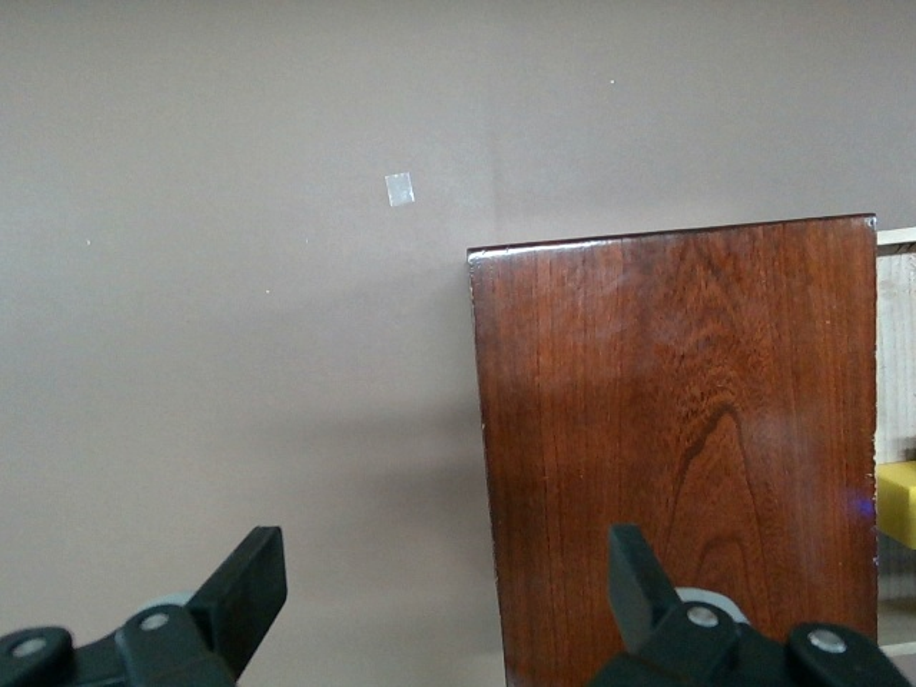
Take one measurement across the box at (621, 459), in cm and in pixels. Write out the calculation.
Physical span ~ 25.2 cm
Edge pixels: (487, 471), (872, 437)
Span in the image = sqrt((872 - 487)**2 + (471 - 437)**2) = 386 px
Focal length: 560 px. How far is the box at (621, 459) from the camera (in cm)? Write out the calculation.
Distance from the camera = focal length * physical span / span in the image = 560 * 25.2 / 386 = 36.6 cm
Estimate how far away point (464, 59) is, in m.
0.528
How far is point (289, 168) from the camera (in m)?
0.540
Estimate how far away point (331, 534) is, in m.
0.583
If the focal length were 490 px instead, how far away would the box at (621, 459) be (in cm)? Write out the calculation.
Distance from the camera = focal length * physical span / span in the image = 490 * 25.2 / 386 = 32.0 cm
